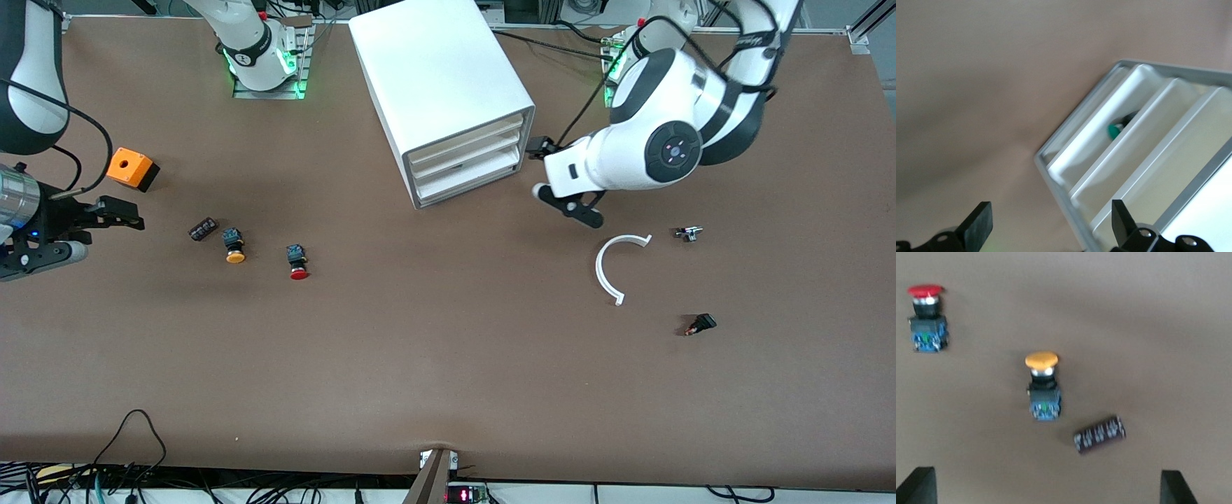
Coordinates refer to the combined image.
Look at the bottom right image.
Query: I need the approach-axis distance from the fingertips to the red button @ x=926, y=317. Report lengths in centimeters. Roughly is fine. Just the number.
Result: 30
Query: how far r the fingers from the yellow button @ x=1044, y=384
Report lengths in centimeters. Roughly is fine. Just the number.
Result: 30
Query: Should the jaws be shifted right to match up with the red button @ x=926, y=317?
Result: Nope
